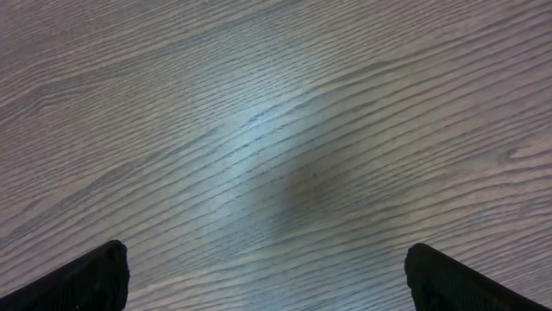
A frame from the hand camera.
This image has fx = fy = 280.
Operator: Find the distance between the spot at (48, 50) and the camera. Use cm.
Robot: 27.1
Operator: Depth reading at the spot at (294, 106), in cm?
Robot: 26.1
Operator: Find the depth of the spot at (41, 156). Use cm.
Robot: 27.5
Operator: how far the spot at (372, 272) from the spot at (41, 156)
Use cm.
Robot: 34.1
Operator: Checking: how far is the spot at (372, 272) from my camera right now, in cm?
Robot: 26.2
